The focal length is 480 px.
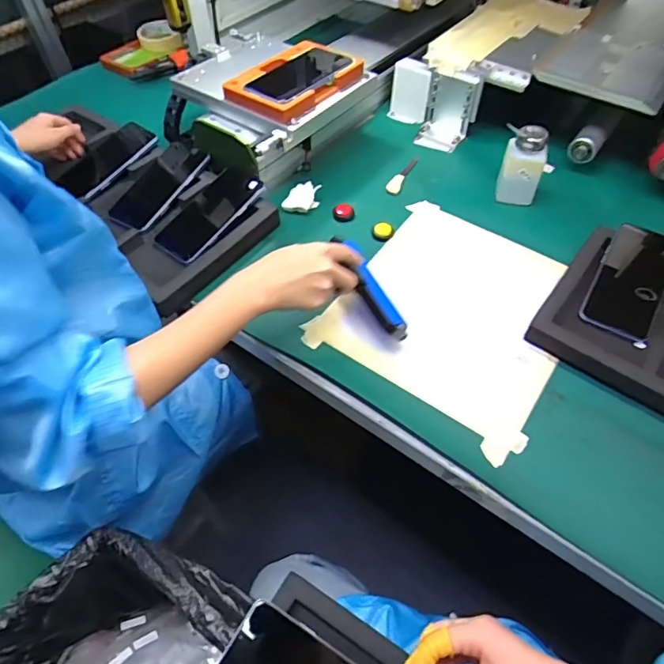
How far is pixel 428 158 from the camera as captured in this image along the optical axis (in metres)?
0.81

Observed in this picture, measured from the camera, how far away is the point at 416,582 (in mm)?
1098

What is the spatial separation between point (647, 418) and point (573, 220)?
0.34 m

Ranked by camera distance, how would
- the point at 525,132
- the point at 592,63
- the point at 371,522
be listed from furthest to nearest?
1. the point at 371,522
2. the point at 592,63
3. the point at 525,132

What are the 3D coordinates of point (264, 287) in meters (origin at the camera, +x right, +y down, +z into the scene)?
(-0.065, -0.043, 0.463)

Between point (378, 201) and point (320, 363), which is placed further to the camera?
point (378, 201)

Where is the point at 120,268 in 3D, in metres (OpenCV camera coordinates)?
(-0.224, -0.067, 0.513)

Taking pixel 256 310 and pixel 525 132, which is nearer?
pixel 256 310

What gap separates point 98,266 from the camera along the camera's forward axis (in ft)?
1.60

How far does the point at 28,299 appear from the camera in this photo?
343 mm

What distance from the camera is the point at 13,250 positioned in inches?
13.44

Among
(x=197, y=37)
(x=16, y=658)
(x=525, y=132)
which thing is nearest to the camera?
(x=16, y=658)

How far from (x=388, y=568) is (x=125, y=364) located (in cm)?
94.4

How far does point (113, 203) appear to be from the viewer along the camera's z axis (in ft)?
2.41

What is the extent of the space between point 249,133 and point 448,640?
0.65 m

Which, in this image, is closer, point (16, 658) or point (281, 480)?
point (16, 658)

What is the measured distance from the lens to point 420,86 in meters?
0.85

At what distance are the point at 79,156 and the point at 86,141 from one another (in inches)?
1.06

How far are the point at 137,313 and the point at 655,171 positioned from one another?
0.81 m

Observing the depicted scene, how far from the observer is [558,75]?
0.77 meters

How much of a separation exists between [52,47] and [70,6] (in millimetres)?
139

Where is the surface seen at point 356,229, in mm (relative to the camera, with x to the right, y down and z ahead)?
(36, -151, 714)

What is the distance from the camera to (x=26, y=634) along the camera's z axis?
0.52m
